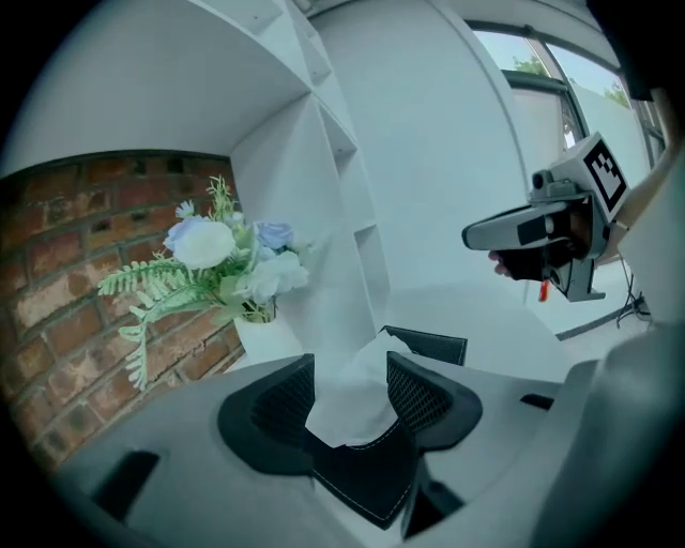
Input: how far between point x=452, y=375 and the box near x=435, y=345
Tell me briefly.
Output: Between point x=452, y=375 and the box near x=435, y=345, the distance is 12.4 centimetres.
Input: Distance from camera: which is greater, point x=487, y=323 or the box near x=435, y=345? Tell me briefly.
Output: Comparing the box near x=435, y=345 and point x=487, y=323, the more distant object is point x=487, y=323.
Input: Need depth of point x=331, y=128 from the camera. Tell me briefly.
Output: The estimated depth of point x=331, y=128 from the camera is 28.5 centimetres.
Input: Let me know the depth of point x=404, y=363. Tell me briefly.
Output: The distance from the camera to point x=404, y=363 is 9.3 centimetres.
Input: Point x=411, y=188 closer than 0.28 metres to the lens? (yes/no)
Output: No.
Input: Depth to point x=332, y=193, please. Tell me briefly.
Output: Looking through the camera, point x=332, y=193 is about 23.0 centimetres away.
